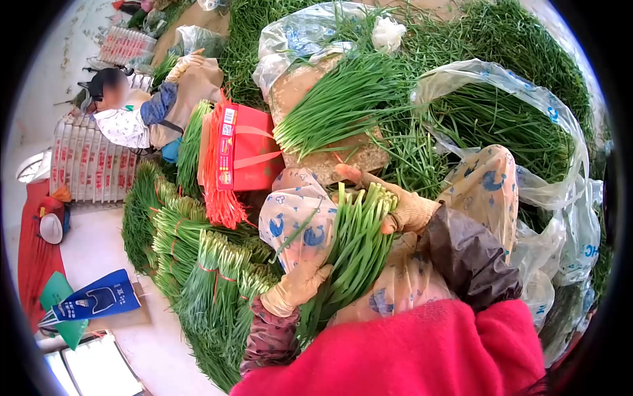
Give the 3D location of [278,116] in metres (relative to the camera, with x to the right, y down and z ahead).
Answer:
(-0.111, -0.287, 0.652)

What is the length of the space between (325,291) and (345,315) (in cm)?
7.0

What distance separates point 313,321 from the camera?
34.8cm

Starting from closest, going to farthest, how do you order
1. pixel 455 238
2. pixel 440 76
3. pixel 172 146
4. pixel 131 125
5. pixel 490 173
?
pixel 455 238
pixel 490 173
pixel 440 76
pixel 131 125
pixel 172 146

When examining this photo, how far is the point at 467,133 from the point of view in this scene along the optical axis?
52.0 cm

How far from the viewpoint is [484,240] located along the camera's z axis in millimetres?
225

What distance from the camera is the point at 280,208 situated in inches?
18.91

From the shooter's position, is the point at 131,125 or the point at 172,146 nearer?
the point at 131,125

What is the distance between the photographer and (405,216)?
0.250 metres

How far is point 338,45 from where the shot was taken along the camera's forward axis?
0.541 m

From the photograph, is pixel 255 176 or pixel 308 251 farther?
pixel 255 176

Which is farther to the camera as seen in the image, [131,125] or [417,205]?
[131,125]

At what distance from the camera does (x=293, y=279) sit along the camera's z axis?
12.31 inches

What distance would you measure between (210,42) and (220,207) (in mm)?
1250

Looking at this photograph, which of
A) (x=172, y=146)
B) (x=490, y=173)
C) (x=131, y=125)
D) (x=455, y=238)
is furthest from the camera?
(x=172, y=146)

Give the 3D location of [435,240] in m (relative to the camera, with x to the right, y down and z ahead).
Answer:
(0.192, 0.061, 0.264)

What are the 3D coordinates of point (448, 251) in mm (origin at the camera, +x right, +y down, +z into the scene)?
(206, 77, 246)

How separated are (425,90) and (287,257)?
62.6 cm

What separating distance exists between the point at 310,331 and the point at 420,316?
22.7 centimetres

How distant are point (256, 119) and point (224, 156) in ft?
0.576

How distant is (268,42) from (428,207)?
808 millimetres

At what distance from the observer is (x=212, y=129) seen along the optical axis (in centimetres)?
59.5

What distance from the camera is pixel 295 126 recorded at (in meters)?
0.553
